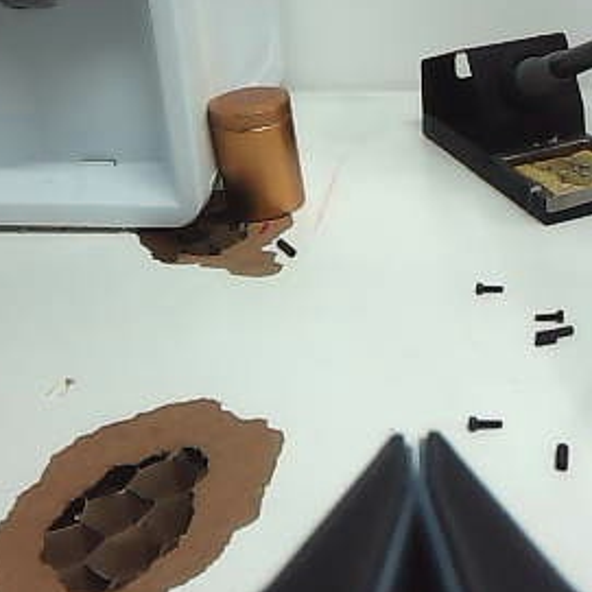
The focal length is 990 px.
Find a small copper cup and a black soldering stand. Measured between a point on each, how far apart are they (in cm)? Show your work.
Small copper cup: pixel (258, 151), depth ≈ 56.2 cm
Black soldering stand: pixel (529, 134), depth ≈ 61.6 cm
Difference in the image plane ≈ 16.1 cm
Depth difference = 61.6 − 56.2 = 5.4 cm
Total distance = √(difference in the image plane² + depth difference²) = √(16.1² + 5.4²) = 17.0 cm
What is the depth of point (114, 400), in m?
0.421
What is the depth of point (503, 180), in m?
0.579
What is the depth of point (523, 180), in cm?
55.9
